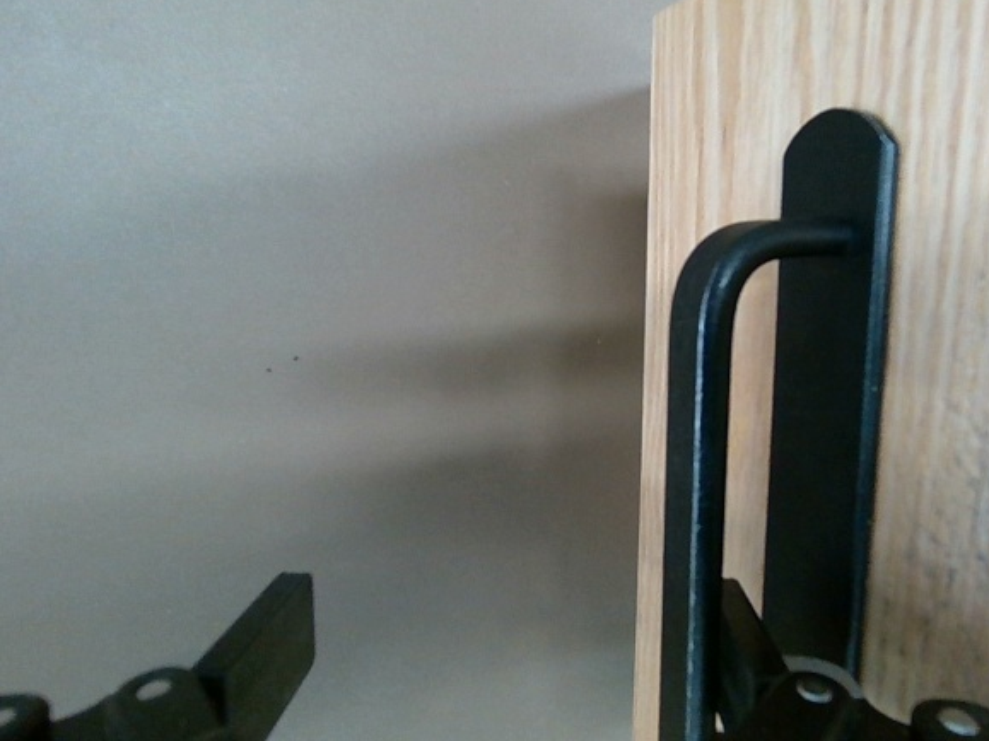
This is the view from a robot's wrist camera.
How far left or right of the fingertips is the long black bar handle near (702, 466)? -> Roughly 4.2 centimetres to the right.
